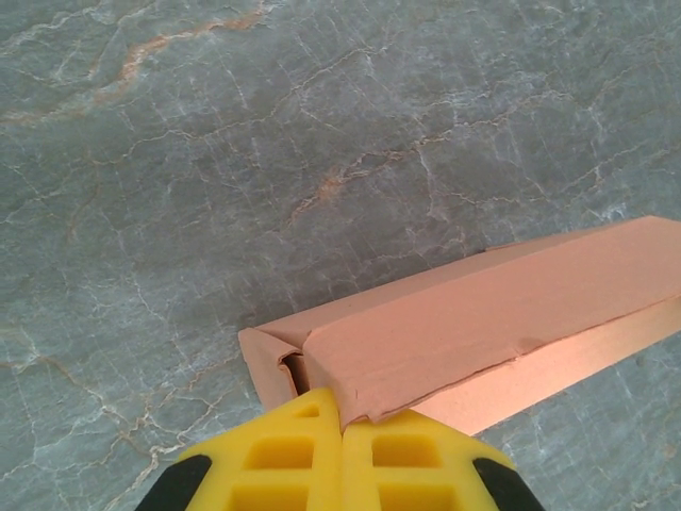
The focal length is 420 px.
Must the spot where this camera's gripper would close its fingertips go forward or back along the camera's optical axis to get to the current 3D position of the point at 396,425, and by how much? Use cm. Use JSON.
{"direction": "back", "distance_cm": 1.9}

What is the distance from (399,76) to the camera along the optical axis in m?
0.25

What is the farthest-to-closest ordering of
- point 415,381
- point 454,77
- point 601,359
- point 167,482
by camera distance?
point 454,77, point 601,359, point 415,381, point 167,482

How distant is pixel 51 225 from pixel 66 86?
6.5 cm

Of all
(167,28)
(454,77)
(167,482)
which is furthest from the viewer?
(454,77)

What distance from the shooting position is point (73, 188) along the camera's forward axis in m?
0.19

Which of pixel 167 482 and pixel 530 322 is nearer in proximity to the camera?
pixel 167 482

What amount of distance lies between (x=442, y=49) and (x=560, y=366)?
221 millimetres

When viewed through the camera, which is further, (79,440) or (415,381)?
(79,440)

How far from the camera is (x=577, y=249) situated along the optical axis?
5.22 inches

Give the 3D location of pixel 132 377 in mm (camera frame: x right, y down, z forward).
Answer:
(-91, 54, 187)

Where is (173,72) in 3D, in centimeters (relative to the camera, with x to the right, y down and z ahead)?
(-8.1, -9.2, 20.8)

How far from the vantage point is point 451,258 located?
0.24 m

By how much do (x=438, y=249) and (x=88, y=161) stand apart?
186 mm

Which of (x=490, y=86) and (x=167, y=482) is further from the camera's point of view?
(x=490, y=86)

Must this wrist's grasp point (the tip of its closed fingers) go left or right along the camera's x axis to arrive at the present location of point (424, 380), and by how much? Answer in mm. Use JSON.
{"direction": "right", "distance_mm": 17}

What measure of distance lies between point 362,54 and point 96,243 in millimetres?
175

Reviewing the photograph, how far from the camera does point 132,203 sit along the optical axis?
195mm

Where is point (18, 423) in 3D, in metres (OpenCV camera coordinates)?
(-0.131, 0.069, 0.172)

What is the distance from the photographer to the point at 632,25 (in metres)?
0.32

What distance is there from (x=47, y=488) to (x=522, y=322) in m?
0.20

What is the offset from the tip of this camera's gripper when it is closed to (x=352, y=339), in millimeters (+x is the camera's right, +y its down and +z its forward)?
(3, -15, 5)

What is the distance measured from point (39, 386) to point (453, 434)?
181 mm

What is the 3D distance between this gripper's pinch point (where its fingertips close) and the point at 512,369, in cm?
4.1

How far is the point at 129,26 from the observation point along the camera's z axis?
0.20 m

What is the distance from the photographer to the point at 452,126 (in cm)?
25.6

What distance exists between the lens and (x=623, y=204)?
293 mm
